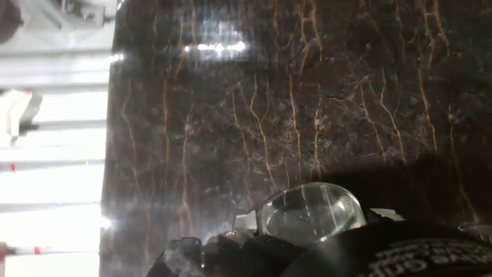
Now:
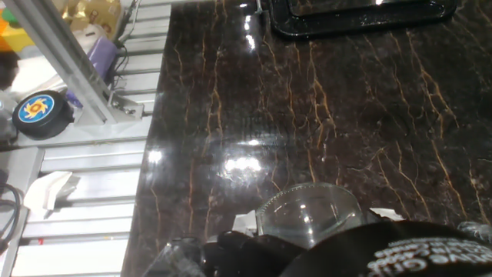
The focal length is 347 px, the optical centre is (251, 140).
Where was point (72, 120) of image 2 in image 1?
[21, 22]
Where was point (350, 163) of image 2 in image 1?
[333, 92]
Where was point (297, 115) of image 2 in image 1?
[282, 31]
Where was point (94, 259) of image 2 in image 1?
[71, 186]
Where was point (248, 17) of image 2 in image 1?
out of view
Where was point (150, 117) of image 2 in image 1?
[113, 24]
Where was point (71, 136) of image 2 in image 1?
[23, 44]
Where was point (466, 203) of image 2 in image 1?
[439, 138]
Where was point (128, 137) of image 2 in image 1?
[90, 48]
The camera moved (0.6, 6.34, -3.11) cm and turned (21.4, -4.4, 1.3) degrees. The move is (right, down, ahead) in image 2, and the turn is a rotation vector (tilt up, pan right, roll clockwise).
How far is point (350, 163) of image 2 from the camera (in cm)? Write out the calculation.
In image 1: (333, 92)
Lens distortion: small
With the camera's turn undone = (333, 92) rotated by (-21.4, 4.4, -1.3) degrees = (364, 222)
Parallax in y = 222 - 163 = 59 px
Pixels from centre = 222 - 140 = 82 px
Depth = (focal length * move down - pixels from centre * move ahead) / parallax = (347 * 6.34 - 82 * (-3.11)) / 59 = (2199.98 - (-255.02)) / 59 = 2455 / 59 = 41.6 cm
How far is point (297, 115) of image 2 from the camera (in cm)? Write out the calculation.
In image 1: (282, 31)
Lens distortion: small
With the camera's turn undone = (282, 31) rotated by (-21.4, 4.4, -1.3) degrees = (306, 163)
Parallax in y = 163 - 115 = 48 px
Pixels from centre = 163 - 140 = 23 px
Depth = (focal length * move down - pixels from centre * move ahead) / parallax = (347 * 6.34 - 23 * (-3.11)) / 48 = (2199.98 - (-71.53)) / 48 = 2271.51 / 48 = 47.3 cm
